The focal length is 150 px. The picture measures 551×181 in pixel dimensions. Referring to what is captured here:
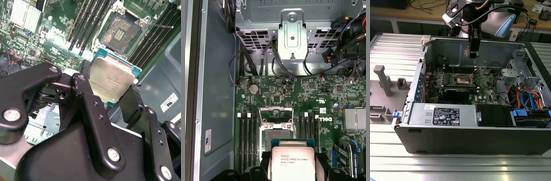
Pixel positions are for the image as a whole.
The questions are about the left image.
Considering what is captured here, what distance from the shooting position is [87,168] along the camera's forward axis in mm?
59

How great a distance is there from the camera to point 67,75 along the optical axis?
0.12 m

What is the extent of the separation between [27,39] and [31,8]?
0.193 feet

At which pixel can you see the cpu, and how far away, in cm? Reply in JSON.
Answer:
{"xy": [111, 79], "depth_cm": 15.0}

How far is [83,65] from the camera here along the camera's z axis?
14.9 cm

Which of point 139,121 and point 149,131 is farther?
point 139,121

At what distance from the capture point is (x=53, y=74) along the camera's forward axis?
100mm

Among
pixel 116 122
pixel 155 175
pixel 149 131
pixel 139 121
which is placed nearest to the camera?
pixel 155 175

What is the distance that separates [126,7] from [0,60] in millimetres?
264

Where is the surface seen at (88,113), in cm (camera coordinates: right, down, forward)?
(-0.1, 1.1, 7.8)

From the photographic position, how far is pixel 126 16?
0.847ft

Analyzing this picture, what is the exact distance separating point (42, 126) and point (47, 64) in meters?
0.23

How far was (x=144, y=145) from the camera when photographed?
0.282 ft

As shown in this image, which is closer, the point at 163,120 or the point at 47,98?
the point at 47,98

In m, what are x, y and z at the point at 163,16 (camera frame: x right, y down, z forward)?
(0.123, -0.126, 0.252)

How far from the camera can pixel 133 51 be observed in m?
0.29

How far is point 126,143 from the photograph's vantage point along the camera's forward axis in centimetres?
8.1
